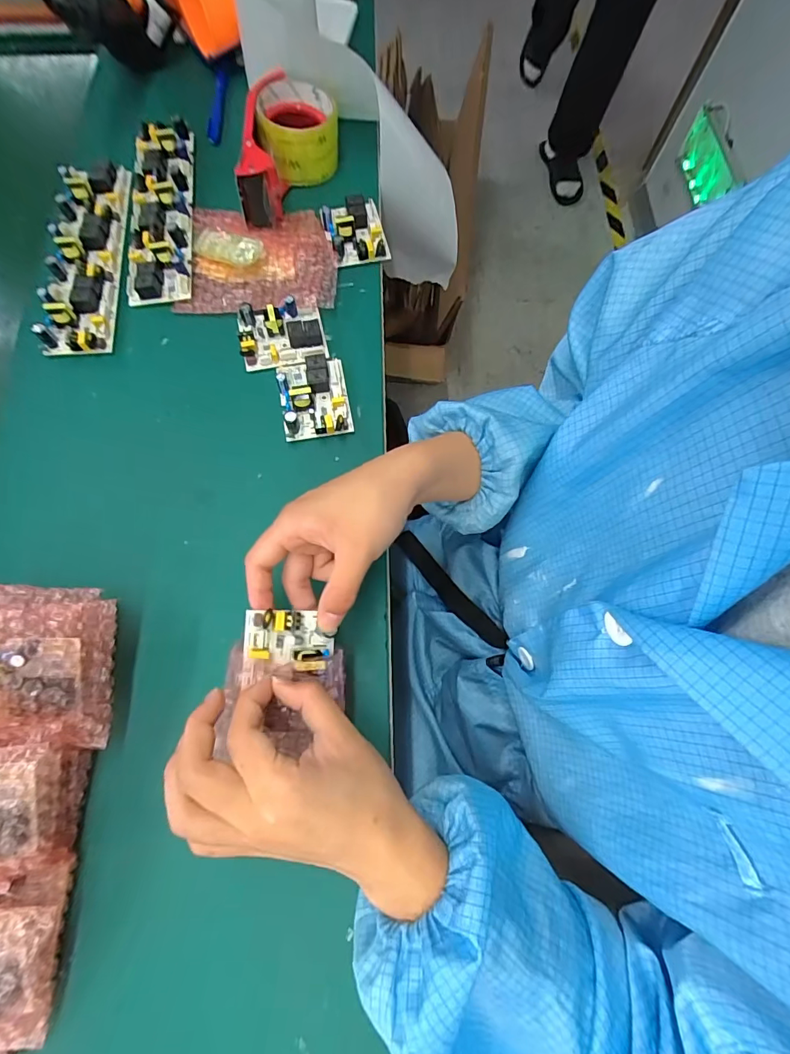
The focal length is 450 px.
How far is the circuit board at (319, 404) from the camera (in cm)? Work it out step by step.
Opposite edges: (309, 355), (322, 437)
Physical span parallel to the image plane ≈ 7.7 cm
Apparent span = √((322 − 309)² + (437 − 355)²) = 83 px
Depth = focal length × physical span ÷ apparent span = 450 × 7.7 ÷ 83 = 41.7 cm
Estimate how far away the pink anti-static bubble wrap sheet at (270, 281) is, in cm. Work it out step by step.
Opposite edges: (192, 263), (337, 266)
Physical span parallel to the image plane ≈ 14.4 cm
Apparent span = √((337 − 192)² + (266 − 263)²) = 145 px
Depth = focal length × physical span ÷ apparent span = 450 × 14.4 ÷ 145 = 44.7 cm
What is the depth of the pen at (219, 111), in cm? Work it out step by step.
Opposite edges: (223, 67), (212, 145)
Physical span parallel to the image plane ≈ 9.5 cm
Apparent span = √((223 − 212)² + (145 − 67)²) = 79 px
Depth = focal length × physical span ÷ apparent span = 450 × 9.5 ÷ 79 = 54.1 cm
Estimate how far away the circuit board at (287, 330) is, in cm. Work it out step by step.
Opposite edges: (238, 340), (323, 326)
Physical span parallel to the image plane ≈ 8.2 cm
Apparent span = √((323 − 238)² + (340 − 326)²) = 86 px
Depth = focal length × physical span ÷ apparent span = 450 × 8.2 ÷ 86 = 42.9 cm
